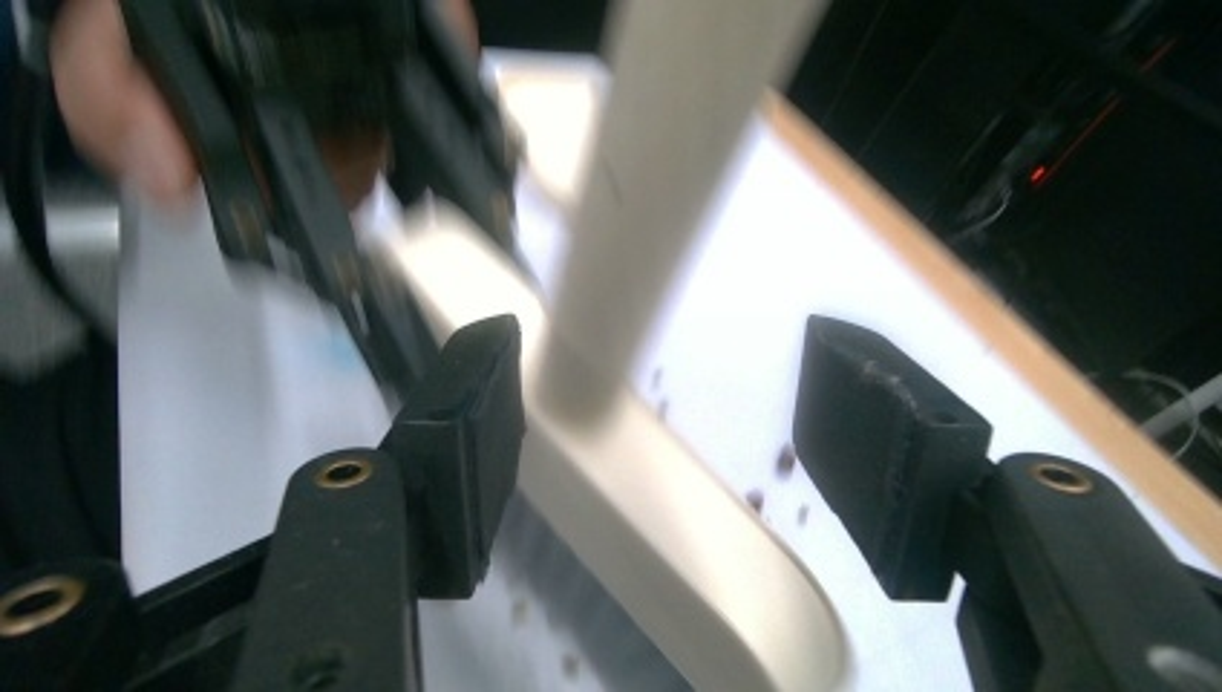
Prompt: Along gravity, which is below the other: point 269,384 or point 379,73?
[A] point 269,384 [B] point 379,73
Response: A

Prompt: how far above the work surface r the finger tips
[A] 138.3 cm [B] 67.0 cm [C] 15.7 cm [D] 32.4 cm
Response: C

